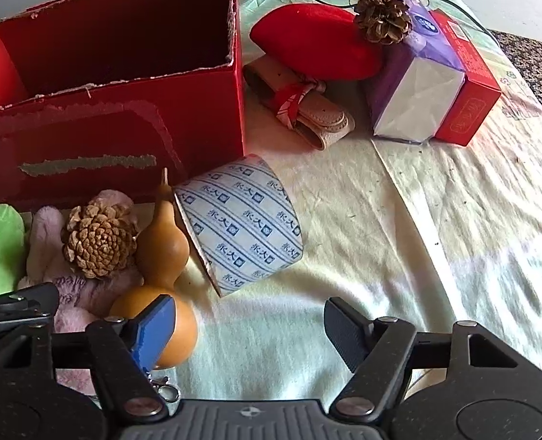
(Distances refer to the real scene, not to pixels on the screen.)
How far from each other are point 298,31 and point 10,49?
0.330 metres

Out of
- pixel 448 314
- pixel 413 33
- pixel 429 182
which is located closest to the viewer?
pixel 448 314

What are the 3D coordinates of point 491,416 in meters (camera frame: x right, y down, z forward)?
(0.040, 0.035, 0.049)

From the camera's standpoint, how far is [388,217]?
0.287 meters

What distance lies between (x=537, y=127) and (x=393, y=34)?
0.256 m

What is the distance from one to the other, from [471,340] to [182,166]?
0.740 ft

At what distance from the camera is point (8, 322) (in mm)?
108

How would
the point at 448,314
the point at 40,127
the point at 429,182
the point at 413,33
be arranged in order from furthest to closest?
the point at 429,182
the point at 413,33
the point at 448,314
the point at 40,127

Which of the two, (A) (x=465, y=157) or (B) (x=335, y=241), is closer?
(B) (x=335, y=241)

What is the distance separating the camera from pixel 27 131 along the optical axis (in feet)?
0.675

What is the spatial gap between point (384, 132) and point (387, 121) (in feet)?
0.045

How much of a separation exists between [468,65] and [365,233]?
0.183m

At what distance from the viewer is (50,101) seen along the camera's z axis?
0.189 m

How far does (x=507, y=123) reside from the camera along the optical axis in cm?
35.0

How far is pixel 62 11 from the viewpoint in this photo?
28.8 centimetres

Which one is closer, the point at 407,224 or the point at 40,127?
the point at 40,127

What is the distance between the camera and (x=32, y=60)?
0.331 metres

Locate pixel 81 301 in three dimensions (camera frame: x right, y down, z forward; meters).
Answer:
(-0.124, 0.055, 0.212)

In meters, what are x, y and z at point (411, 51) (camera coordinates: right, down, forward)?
(0.113, -0.133, 0.251)

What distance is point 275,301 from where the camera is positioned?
25.2 cm

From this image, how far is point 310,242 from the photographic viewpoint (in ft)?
0.910

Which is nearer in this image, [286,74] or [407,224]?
[407,224]

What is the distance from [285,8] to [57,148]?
0.830ft
